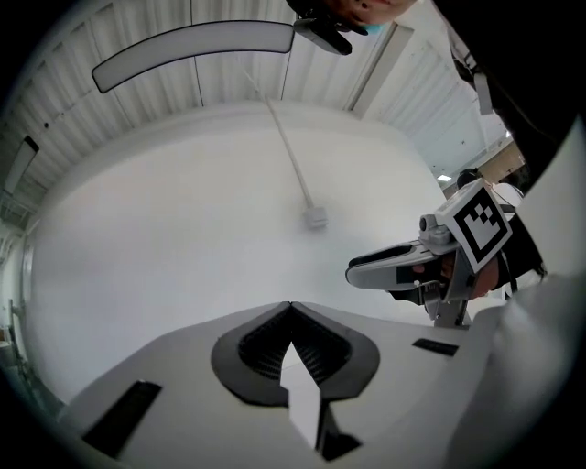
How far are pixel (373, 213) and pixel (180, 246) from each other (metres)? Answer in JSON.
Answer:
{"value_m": 0.981}
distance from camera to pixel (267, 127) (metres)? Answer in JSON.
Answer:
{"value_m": 0.812}
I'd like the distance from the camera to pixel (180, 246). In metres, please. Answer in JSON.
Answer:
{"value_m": 0.485}
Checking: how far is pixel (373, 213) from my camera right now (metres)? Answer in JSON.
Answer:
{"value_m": 0.741}
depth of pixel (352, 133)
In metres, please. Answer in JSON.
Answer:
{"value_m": 1.014}
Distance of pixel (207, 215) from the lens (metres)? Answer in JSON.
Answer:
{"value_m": 0.549}
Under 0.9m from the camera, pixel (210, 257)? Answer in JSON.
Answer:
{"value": true}
